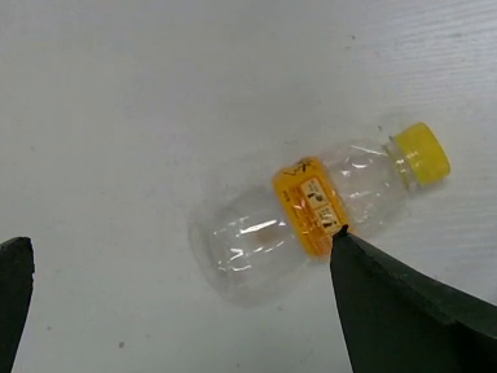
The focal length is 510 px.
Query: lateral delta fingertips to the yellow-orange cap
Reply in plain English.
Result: 0.121 metres to the right.
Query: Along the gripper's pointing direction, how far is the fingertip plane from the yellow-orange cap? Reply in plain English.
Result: Around 0.102 metres forward.
